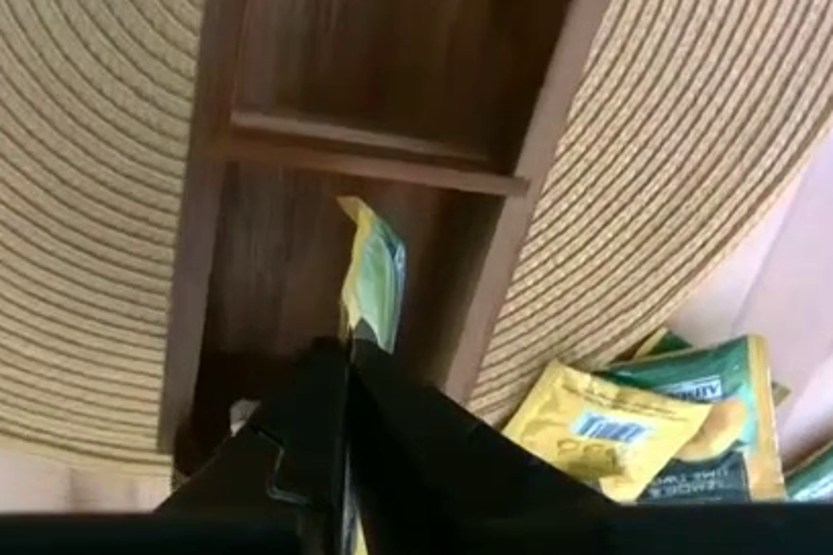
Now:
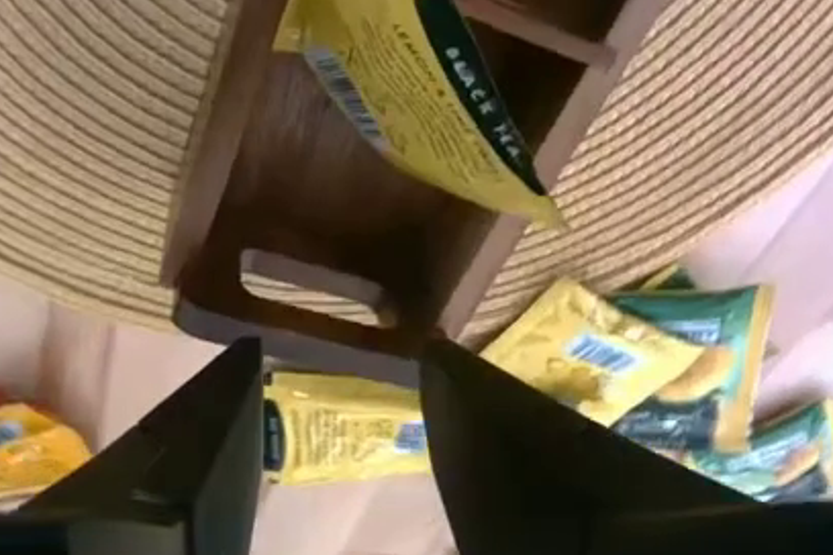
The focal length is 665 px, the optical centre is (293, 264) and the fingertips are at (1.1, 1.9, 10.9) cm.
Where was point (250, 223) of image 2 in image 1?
[233, 371]
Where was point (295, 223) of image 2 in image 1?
[279, 365]
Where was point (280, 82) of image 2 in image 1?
[241, 240]
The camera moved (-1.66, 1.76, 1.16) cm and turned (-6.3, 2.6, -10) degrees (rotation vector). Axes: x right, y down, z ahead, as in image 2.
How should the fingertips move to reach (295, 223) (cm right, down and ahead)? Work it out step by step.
Same point in image 1: (279, 365)
Lens distortion: small
With the camera's turn undone = (279, 365) rotated by (6.3, -2.6, 10) degrees = (238, 285)
Parallax in y = 285 − 223 = 62 px
Pixels from centre = 285 − 264 = 21 px
Depth = (focal length × move down − pixels from centre × move ahead) ÷ parallax = (665 × 1.76 − 21 × 1.16) ÷ 62 = (1170.4 − 24.36) ÷ 62 = 1146.04 ÷ 62 = 18.5 cm
Right of the camera = (x − centre x) × depth ÷ focal length = (295 − 293) × 18.5 ÷ 665 = 0.1 cm
Down from the camera = (y − centre y) × depth ÷ focal length = (223 − 264) × 18.5 ÷ 665 = -1.1 cm
Offset = (right, down, depth) − fingertips = (0.1, -1.1, 18.5) − (1.1, 1.9, 10.9) = (-1.0, -3.0, 7.6) cm
Between the fingers? no
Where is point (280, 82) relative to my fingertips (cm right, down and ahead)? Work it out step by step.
Same point in image 1: (241, 240)
Lens distortion: small
With the camera's turn undone = (241, 240) rotated by (6.3, -2.6, 10) degrees = (221, 155)
Parallax in y = 155 − 82 = 73 px
Pixels from centre = 155 − 264 = -109 px
Depth = (focal length × move down − pixels from centre × move ahead) ÷ parallax = (665 × 1.76 − (-109) × 1.16) ÷ 73 = (1170.4 − (-126.44)) ÷ 73 = 1296.84 ÷ 73 = 17.8 cm
Right of the camera = (x − centre x) × depth ÷ focal length = (280 − 293) × 17.8 ÷ 665 = -0.3 cm
Down from the camera = (y − centre y) × depth ÷ focal length = (82 − 264) × 17.8 ÷ 665 = -4.9 cm
Offset = (right, down, depth) − fingertips = (-0.3, -4.9, 17.8) − (1.1, 1.9, 10.9) = (-1.4, -6.8, 6.9) cm
Between the fingers? no
